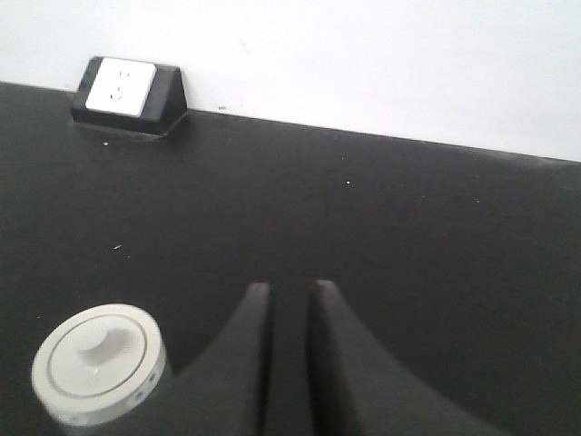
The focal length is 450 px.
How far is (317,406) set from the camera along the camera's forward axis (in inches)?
3.77

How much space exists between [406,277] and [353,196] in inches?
5.33

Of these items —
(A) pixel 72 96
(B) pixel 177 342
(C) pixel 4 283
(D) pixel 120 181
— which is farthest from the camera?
(A) pixel 72 96

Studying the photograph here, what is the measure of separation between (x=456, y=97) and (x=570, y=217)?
0.206 m

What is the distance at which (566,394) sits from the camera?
36.2 cm

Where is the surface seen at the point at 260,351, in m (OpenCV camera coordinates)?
(-0.006, 0.028, 0.085)

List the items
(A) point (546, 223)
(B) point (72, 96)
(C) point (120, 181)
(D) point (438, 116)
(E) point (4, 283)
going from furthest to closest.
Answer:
(B) point (72, 96), (D) point (438, 116), (C) point (120, 181), (A) point (546, 223), (E) point (4, 283)

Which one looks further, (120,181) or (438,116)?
(438,116)

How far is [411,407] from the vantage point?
67 mm

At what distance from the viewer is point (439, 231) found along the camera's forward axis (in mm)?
508

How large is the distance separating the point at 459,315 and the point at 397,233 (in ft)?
0.378

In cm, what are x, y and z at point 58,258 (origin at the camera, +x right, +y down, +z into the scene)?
(-24.2, 5.7, 47.0)

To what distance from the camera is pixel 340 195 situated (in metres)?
0.555

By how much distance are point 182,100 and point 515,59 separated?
46.8cm

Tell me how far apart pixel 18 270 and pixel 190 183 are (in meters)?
0.208

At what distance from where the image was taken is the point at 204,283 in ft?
1.463

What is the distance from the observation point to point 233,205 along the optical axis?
1.764ft

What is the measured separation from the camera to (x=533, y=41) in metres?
0.539

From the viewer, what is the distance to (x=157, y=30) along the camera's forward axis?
65.1 centimetres

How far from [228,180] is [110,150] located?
0.598ft

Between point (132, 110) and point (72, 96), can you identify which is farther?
point (72, 96)

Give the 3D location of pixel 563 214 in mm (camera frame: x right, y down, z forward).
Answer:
(322, 13, 534)

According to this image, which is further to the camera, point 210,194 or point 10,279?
point 210,194
